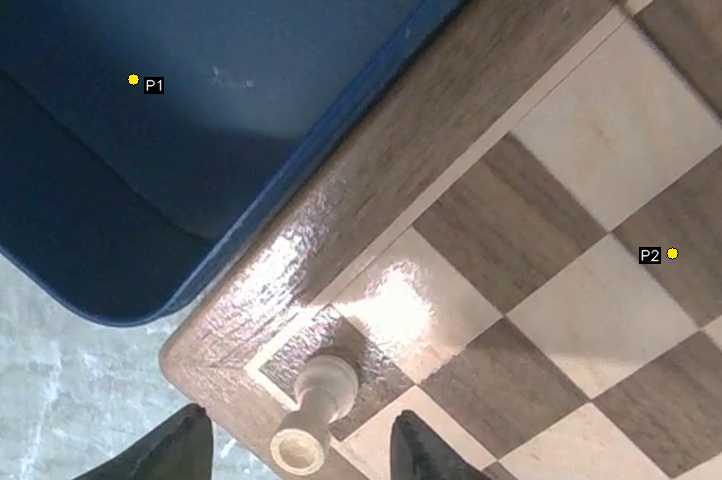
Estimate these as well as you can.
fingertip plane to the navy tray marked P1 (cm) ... 8.4
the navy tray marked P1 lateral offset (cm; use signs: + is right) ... -4.6
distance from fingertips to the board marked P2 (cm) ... 8.6
